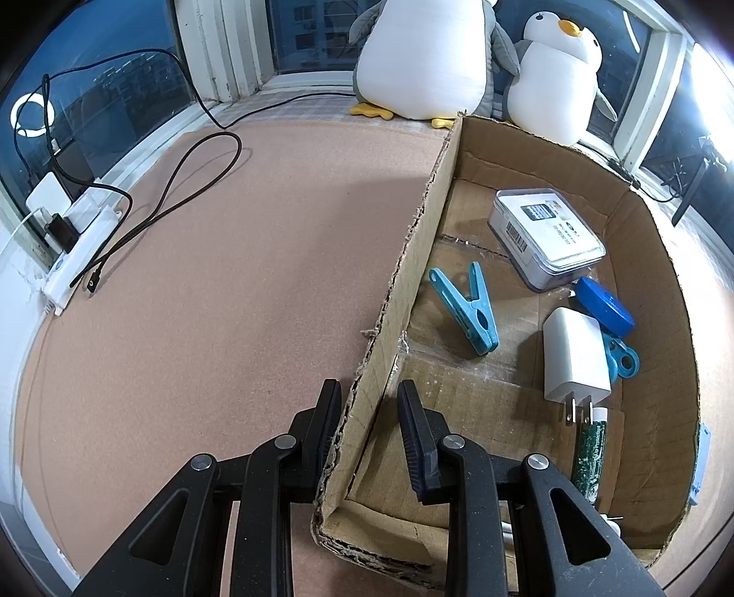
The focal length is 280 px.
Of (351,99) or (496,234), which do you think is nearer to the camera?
(496,234)

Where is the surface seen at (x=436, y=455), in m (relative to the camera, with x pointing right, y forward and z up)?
(0.020, 0.076, -0.042)

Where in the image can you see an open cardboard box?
(651, 257)

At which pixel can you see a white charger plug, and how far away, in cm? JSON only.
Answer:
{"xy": [575, 363], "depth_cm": 11.0}

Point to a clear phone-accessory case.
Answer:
[548,237]

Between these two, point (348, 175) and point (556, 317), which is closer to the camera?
point (556, 317)

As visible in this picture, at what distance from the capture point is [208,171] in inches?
9.32

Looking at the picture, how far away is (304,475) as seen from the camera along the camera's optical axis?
6.7 centimetres

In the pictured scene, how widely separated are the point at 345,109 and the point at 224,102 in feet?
0.857

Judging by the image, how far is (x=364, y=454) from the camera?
0.118 m

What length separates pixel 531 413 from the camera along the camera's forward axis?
0.405 feet

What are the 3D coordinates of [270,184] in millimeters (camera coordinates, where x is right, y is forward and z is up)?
(-86, 217, 112)

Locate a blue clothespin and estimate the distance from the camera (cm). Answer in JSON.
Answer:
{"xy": [464, 305], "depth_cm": 14.2}

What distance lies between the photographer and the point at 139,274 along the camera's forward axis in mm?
173

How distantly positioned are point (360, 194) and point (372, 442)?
0.174m

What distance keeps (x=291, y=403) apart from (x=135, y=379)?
113 mm

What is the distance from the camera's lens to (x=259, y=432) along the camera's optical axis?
12.5 centimetres

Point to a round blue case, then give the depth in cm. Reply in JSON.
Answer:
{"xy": [603, 306], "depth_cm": 12.1}

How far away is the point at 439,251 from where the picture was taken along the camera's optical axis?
0.175 metres

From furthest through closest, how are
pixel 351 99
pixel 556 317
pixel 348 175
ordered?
pixel 351 99
pixel 348 175
pixel 556 317

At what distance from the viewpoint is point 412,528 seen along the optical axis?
9.5 cm

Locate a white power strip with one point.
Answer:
(77,248)

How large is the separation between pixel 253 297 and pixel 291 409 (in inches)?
2.87
